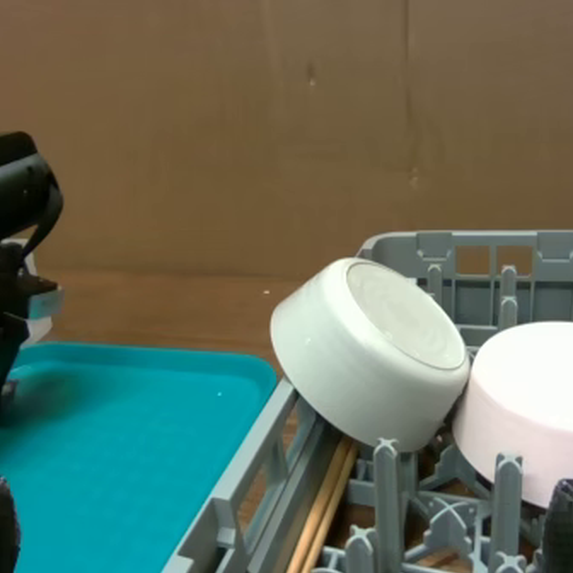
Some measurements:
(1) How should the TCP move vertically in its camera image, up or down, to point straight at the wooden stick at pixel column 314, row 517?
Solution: Down
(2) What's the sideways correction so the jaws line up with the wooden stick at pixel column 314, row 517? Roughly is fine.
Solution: 0.02 m to the right
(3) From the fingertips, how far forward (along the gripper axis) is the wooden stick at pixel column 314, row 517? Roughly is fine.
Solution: 0.15 m
